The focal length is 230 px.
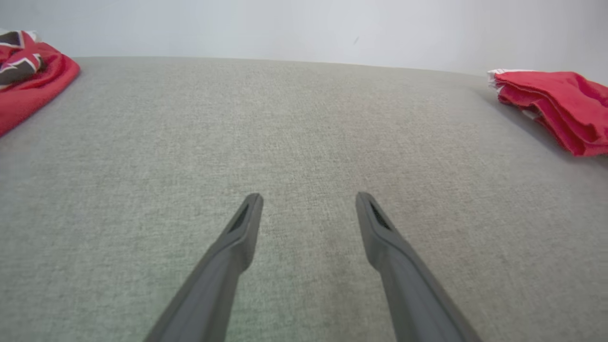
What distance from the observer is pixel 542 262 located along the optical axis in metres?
0.12

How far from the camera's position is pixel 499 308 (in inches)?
4.20

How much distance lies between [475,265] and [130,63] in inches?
14.32

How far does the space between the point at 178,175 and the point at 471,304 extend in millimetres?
169

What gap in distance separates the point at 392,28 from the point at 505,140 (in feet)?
1.38

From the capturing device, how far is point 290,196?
13.6 centimetres

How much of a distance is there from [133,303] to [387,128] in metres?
0.19

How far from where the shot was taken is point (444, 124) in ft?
0.69

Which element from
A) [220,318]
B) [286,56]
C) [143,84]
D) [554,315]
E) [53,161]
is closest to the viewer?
[220,318]

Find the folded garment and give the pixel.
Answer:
(555, 104)

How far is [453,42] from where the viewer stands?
564 mm

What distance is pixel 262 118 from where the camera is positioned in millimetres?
189

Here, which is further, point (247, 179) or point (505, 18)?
point (505, 18)

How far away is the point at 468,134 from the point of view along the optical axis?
20.3cm

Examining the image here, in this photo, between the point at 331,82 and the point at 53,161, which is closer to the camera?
the point at 53,161

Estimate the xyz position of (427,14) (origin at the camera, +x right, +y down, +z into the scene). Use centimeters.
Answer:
(27.8, -33.3, 50.5)

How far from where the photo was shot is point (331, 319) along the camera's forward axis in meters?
0.10

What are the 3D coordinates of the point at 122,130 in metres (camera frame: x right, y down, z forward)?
(-0.131, -0.025, 0.167)
